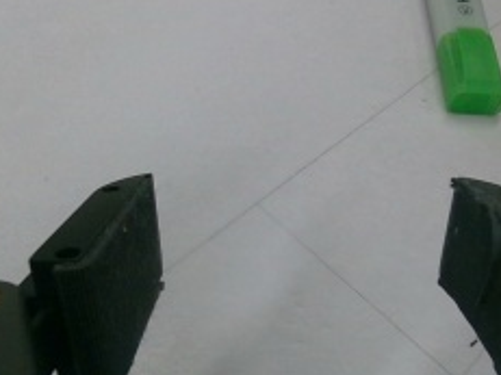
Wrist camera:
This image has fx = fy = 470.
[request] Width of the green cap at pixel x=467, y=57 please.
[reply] About 24 mm, judging by the image.
